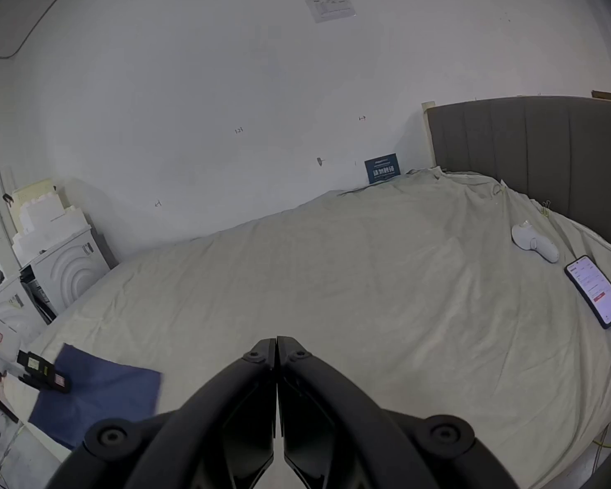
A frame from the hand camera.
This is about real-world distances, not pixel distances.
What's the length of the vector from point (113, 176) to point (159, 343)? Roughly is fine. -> 131 cm
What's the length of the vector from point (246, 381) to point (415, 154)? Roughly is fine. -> 130 cm
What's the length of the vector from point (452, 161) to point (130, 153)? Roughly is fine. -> 170 cm
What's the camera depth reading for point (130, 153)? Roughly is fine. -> 107 cm
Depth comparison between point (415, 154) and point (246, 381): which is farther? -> Point (415, 154)
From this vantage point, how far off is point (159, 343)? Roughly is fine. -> 45 cm
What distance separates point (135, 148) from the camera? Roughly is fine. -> 107 cm
